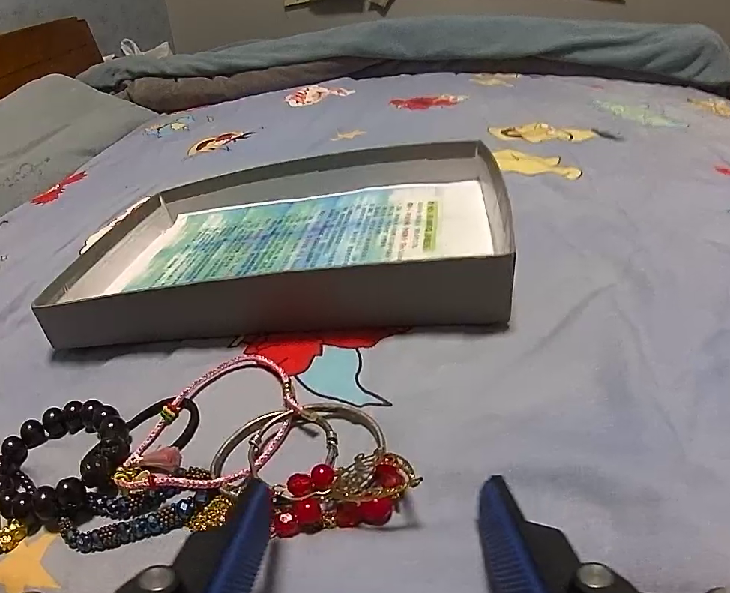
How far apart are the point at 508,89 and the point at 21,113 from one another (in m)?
1.112

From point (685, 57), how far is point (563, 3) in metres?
1.257

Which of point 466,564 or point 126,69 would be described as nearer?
point 466,564

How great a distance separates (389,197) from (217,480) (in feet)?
0.848

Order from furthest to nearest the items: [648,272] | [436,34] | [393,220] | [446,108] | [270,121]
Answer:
[436,34] → [270,121] → [446,108] → [393,220] → [648,272]

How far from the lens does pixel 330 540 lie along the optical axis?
124mm

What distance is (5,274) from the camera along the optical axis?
1.370 feet

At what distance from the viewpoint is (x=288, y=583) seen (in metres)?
0.112

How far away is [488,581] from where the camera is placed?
0.334ft

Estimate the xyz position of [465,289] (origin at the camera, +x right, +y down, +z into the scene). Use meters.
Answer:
(0.044, -0.004, 0.199)

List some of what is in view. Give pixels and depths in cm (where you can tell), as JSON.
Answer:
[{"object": "pink cord", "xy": [226, 380]}, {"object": "grey pillow", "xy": [9, 155], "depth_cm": 74.0}, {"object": "black bead bracelet", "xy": [54, 455]}, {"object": "folded blue blanket", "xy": [414, 50], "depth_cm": 102.8}, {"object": "shallow grey box", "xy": [286, 305], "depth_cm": 21.6}]

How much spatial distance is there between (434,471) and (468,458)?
0.040ft

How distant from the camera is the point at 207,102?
1122 millimetres

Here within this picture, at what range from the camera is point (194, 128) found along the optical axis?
836 millimetres

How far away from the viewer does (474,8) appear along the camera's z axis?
1865 mm

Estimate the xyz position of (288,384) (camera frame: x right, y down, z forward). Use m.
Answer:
(-0.032, 0.036, 0.188)

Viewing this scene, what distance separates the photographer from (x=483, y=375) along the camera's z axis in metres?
0.176

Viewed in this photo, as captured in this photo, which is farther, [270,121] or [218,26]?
[218,26]
